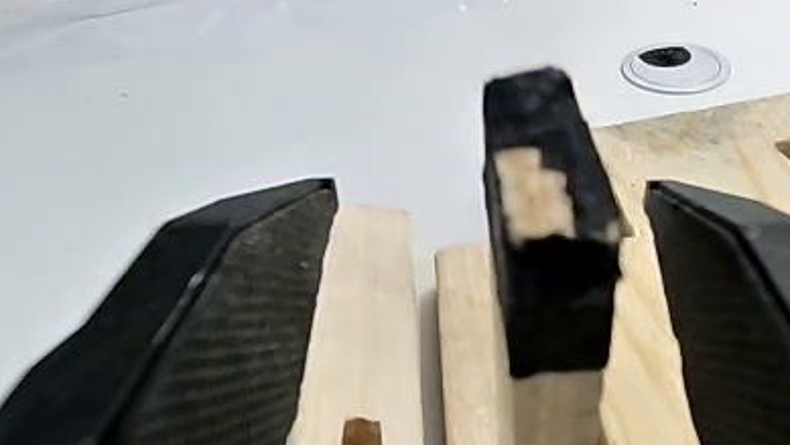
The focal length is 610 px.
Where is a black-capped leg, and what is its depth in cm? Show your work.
Pixel: (549, 218)
Edges: (502, 336), (611, 329)
Size in pixels = √((611 − 502)² + (336 − 329)²) = 109 px
Physical size ≈ 1.2 cm
Depth = focal length × physical size ÷ size in pixels = 610 × 1.2 ÷ 109 = 6.7 cm
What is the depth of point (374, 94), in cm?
36.6
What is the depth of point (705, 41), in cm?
37.6
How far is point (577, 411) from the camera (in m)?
0.07
